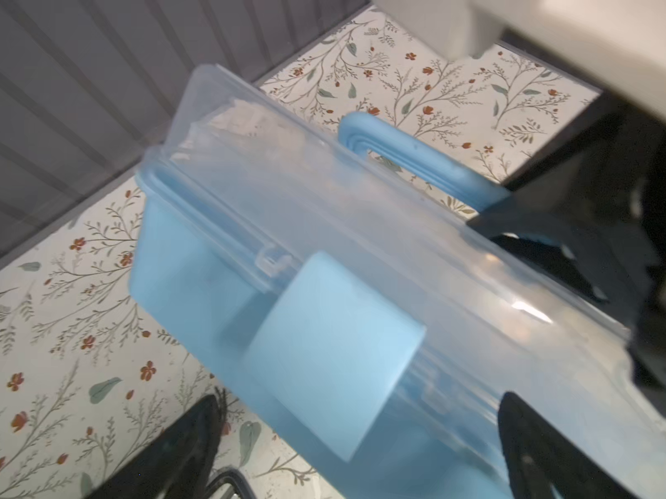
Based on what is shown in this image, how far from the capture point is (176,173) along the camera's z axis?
0.13 meters

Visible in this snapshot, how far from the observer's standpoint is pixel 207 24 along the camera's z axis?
1.296 feet

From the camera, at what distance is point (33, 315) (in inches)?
13.78

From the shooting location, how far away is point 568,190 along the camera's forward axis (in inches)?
2.70

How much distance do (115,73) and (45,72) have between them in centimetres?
6.1

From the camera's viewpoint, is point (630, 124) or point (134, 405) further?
point (134, 405)

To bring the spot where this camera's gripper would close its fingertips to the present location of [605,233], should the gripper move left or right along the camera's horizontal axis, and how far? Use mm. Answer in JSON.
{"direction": "right", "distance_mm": 54}

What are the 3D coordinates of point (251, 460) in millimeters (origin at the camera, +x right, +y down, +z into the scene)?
(-70, 172, 253)

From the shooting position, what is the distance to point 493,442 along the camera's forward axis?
93 millimetres

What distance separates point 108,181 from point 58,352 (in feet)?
0.76

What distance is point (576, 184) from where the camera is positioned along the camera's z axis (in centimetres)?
6.7

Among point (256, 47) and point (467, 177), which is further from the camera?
point (256, 47)

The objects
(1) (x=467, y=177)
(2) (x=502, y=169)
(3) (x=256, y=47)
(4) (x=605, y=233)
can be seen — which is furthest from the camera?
(3) (x=256, y=47)

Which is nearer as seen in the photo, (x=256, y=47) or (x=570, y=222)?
(x=570, y=222)

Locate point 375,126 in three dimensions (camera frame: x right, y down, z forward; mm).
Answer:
(20, -53, 129)

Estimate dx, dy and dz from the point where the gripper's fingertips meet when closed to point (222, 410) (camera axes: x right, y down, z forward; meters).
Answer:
(-0.110, 0.090, 0.180)

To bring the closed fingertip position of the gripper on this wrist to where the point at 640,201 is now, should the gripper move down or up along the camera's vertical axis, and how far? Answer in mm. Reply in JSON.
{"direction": "up", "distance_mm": 60}

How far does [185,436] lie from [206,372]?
0.775 ft

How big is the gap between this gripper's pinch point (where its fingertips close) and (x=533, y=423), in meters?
0.05

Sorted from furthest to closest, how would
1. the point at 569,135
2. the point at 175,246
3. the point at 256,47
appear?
the point at 256,47
the point at 175,246
the point at 569,135

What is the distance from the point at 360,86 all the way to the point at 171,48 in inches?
9.95

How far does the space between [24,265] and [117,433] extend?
0.808ft

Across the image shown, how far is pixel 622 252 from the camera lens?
2.34 inches

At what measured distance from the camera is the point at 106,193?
1.351 feet

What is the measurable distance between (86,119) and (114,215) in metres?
0.12

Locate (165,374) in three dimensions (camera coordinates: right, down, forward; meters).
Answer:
(-0.166, 0.116, 0.297)

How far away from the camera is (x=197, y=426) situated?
0.278 ft
